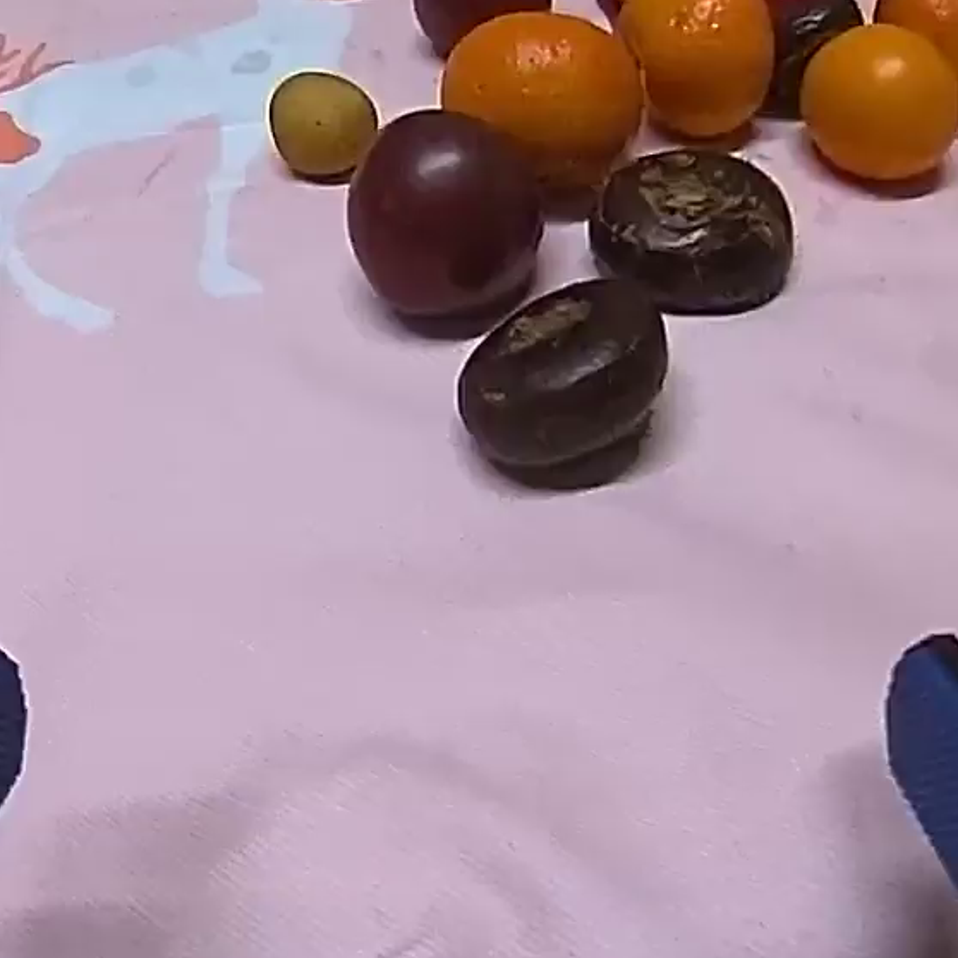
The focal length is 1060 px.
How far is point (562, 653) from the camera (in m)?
0.16
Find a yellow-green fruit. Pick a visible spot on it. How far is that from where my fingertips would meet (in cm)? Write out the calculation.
Where the fingertips would meet: at (450, 631), depth ≈ 13.1 cm
Yellow-green fruit: at (318, 121), depth ≈ 24.7 cm
Forward = object depth − fingertip depth = 24.7 − 13.1 = 11.6 cm
Right of the fingertips ≈ -3.2 cm
Down from the fingertips ≈ -9.1 cm
Straight-line distance = √(forward² + right² + down²) = √(11.6² + (-3.2)² + (-9.1)²) = 15.1 cm
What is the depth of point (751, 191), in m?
0.21
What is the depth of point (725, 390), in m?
0.20
